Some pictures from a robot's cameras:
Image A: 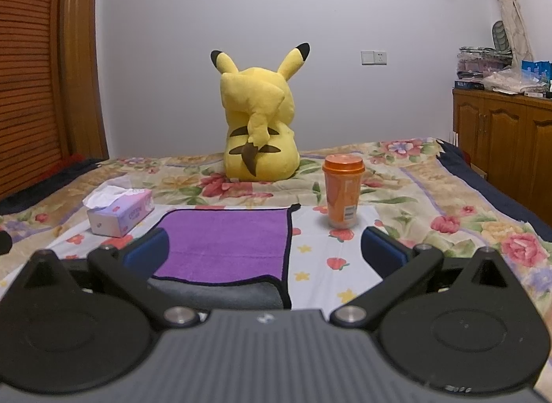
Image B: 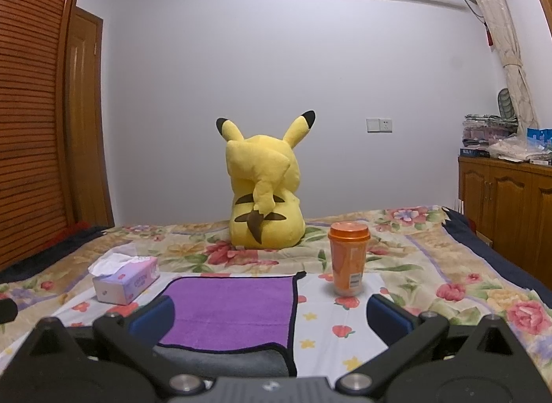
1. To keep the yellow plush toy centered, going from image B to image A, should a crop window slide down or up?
Up
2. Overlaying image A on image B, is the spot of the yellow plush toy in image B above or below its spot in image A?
Below
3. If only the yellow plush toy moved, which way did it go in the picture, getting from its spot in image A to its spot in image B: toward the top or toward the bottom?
Toward the bottom
